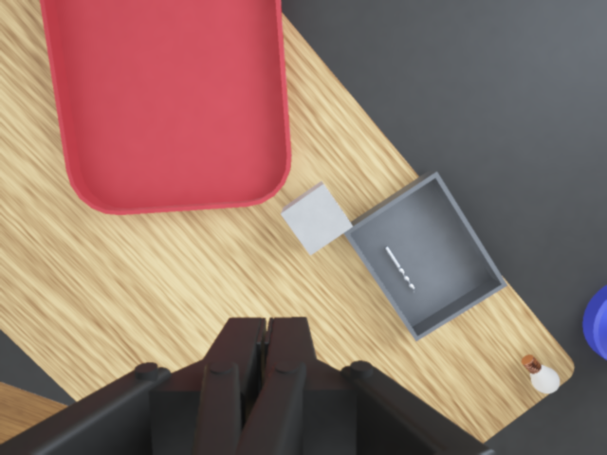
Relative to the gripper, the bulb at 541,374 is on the right.
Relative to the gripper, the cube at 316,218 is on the right.
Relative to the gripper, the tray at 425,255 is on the right.
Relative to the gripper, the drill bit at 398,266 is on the right.
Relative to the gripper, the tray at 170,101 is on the left.
